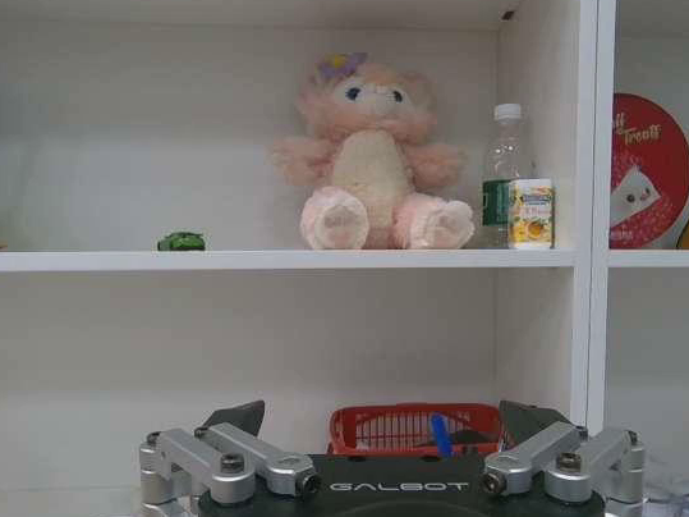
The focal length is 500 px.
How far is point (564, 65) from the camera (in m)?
0.547
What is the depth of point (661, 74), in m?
0.766
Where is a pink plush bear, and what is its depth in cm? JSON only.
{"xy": [372, 154], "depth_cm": 62.6}
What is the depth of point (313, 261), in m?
0.508
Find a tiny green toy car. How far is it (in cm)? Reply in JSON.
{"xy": [182, 241], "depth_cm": 58.5}
